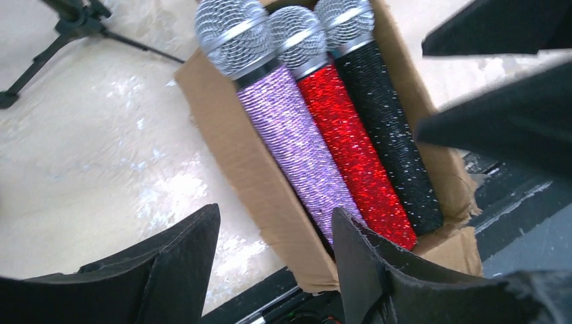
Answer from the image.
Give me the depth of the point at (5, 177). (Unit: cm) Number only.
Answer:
30.9
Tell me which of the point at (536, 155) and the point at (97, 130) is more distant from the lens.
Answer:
point at (97, 130)
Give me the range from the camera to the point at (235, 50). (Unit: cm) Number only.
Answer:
18.2
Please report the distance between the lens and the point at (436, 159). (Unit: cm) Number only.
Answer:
26.9
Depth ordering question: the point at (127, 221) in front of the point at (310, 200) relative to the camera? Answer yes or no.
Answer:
no
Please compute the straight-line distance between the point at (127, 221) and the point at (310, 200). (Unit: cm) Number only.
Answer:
23.1
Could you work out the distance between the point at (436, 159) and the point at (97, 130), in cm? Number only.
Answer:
35.7
